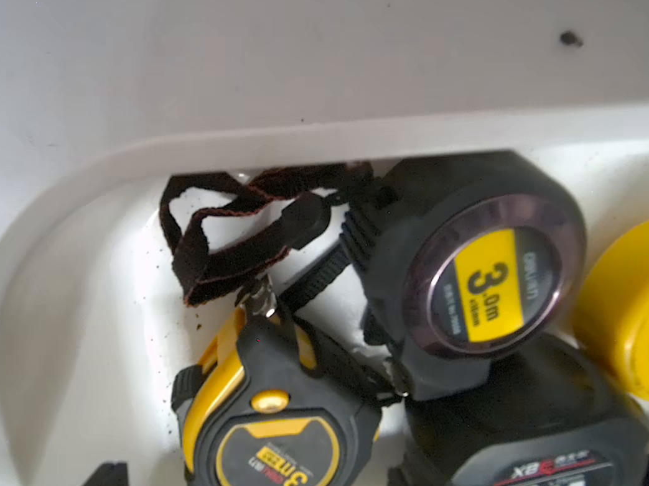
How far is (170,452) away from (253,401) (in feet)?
0.24

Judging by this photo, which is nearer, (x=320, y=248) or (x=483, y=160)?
(x=483, y=160)

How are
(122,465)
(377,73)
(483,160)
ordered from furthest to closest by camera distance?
(377,73) > (483,160) > (122,465)

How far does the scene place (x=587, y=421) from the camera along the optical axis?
130 millimetres

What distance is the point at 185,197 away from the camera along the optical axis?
0.13 meters

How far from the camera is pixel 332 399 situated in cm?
12.5

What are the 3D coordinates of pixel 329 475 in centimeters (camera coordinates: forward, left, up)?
(13.3, -0.1, -6.8)

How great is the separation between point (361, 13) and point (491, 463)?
0.13 meters

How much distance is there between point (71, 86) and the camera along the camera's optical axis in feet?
0.39

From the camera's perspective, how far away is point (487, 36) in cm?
13.6

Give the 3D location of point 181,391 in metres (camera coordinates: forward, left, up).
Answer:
(0.128, 0.046, -0.044)

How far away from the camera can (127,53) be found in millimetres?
120

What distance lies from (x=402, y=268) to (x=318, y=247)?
0.04 meters

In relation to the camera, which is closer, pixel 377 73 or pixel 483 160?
pixel 483 160

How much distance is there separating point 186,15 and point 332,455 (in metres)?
0.13

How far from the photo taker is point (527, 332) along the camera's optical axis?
124 mm

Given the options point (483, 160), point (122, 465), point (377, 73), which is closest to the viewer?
point (122, 465)

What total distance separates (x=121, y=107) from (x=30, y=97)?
0.094ft

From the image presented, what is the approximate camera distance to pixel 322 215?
0.12m

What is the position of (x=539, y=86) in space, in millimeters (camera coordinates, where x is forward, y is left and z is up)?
(143, -65, 46)

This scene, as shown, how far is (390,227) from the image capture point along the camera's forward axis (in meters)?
0.11

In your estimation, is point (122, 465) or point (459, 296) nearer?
point (122, 465)
